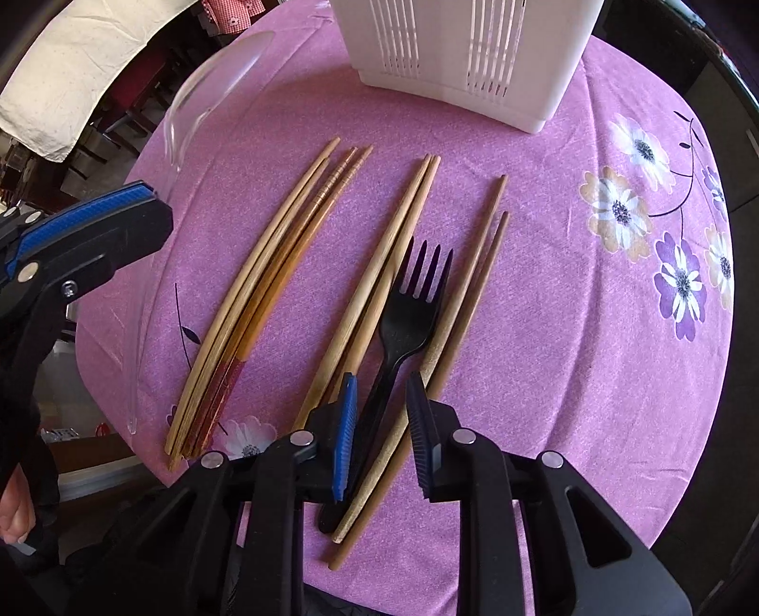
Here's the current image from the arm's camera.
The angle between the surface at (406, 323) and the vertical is 88°.
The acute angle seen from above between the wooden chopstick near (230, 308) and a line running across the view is 59°.
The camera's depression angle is 79°.
